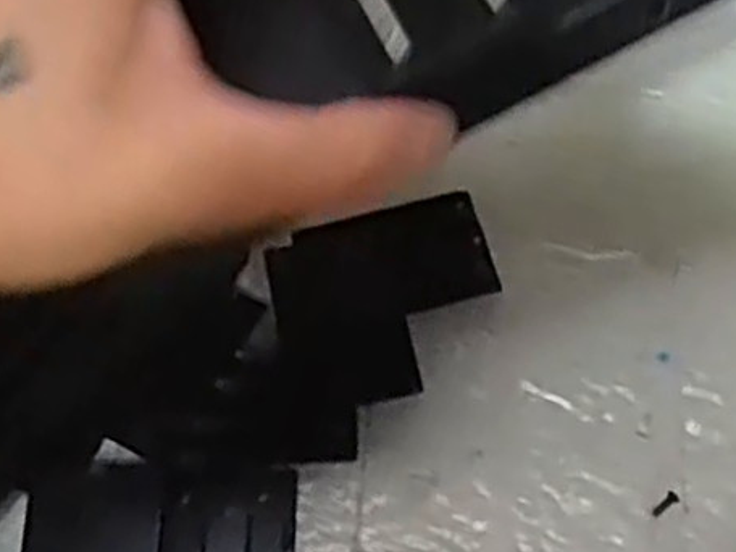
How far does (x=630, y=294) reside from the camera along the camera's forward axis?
0.341 metres

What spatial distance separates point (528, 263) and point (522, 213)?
0.056 feet

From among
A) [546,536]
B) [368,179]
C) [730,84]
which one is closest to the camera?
[368,179]

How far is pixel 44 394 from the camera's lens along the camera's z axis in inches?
12.44

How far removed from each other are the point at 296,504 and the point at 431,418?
0.143 feet

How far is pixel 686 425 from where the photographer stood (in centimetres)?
32.0

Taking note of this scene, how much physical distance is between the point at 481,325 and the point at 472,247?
0.084ft

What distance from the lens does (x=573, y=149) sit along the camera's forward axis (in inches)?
14.30

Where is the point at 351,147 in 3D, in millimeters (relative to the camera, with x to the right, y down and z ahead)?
(-3, -24, 219)

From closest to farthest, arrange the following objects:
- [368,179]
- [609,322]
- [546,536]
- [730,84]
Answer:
[368,179], [546,536], [609,322], [730,84]

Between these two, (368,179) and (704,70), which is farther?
(704,70)

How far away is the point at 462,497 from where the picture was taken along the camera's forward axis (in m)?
0.312

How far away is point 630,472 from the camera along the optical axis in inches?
12.33

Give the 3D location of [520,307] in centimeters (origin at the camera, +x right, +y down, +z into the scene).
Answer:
(4.4, 0.9, 33.9)

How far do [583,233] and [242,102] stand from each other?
0.508ft

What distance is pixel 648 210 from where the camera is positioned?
353 millimetres

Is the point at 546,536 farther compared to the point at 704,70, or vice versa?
the point at 704,70

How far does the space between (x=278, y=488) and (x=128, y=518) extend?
0.040 m

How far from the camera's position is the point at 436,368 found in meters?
0.327

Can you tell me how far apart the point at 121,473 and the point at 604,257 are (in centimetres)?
15.1

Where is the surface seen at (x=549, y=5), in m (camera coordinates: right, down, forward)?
(0.036, -0.054, 0.238)

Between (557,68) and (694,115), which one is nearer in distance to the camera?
(557,68)

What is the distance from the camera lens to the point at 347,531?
310 millimetres
